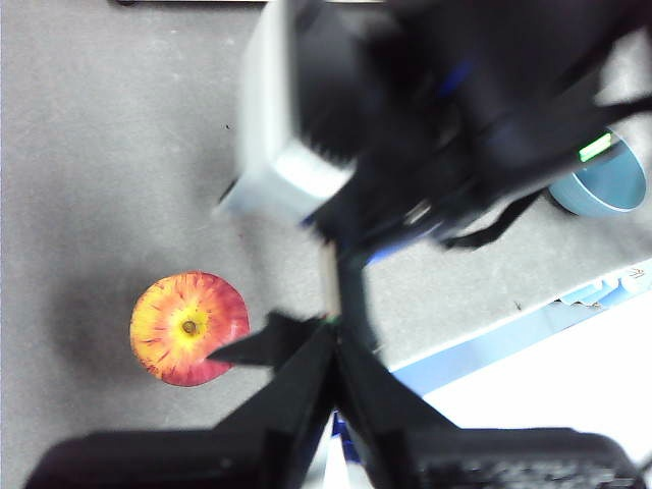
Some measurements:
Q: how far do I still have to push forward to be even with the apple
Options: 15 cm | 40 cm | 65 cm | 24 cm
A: 15 cm
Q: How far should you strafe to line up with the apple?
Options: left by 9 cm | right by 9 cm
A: left by 9 cm
